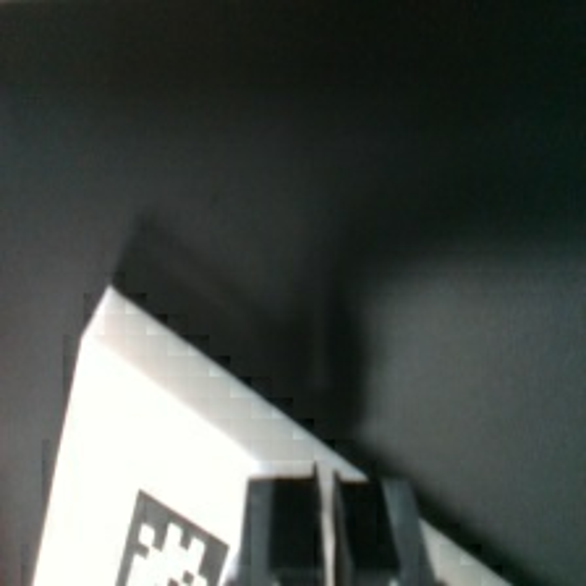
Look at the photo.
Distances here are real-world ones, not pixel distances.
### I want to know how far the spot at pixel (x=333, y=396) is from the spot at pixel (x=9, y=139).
2.8 inches

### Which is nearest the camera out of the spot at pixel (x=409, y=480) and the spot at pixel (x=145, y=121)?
Should be the spot at pixel (x=145, y=121).

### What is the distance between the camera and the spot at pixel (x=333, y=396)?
The camera is 3.7 inches from the spot at pixel (x=333, y=396).

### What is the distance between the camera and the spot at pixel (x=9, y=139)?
Somewhere near 3.1 inches.

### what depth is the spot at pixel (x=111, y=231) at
The spot at pixel (x=111, y=231) sits about 3.3 inches away.

